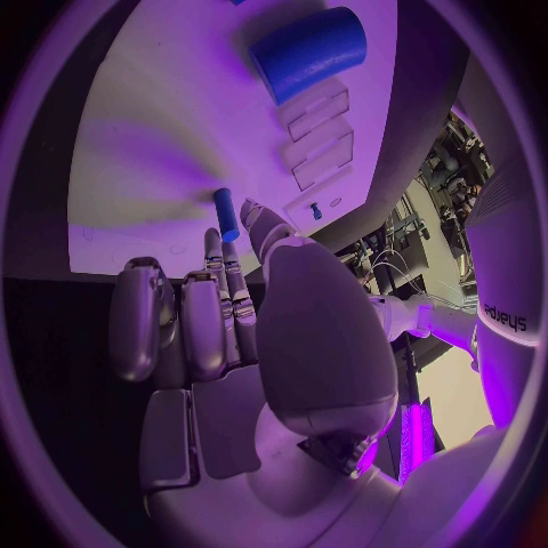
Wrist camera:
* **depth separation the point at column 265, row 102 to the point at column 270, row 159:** 4.9 centimeters.
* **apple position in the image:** Not in frame.
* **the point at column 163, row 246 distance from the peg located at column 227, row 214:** 11.9 centimeters.
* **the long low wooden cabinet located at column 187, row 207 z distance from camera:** Long low wooden cabinet not visible.
